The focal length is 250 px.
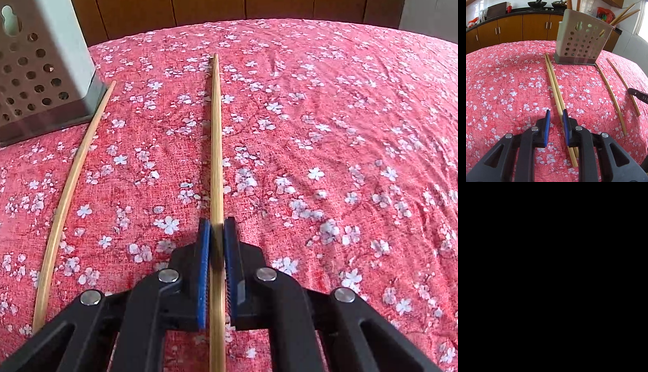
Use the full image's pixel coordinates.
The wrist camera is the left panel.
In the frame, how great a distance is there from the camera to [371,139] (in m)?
0.165

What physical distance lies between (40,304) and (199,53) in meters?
0.258

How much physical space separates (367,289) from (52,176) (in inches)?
8.59

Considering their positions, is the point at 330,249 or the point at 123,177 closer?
the point at 330,249

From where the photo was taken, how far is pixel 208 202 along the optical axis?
0.470 feet

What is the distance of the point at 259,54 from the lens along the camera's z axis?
229 mm

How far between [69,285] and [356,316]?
0.459 feet

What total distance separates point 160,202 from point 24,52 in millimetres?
151

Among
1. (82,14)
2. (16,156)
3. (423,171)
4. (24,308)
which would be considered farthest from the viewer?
(82,14)

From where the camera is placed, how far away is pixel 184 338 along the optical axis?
104 mm

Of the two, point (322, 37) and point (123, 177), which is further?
point (322, 37)

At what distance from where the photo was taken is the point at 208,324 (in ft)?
0.353

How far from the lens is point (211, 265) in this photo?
0.388ft

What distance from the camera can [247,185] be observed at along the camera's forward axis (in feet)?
0.486

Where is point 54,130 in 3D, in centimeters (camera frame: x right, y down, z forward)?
(-15.6, -4.6, 18.3)

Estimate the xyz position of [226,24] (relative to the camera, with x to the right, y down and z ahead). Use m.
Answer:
(-0.001, -0.203, 0.274)

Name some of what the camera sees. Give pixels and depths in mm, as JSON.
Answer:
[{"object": "bench", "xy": [382, 142], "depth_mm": 162}]

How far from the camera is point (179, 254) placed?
93 mm
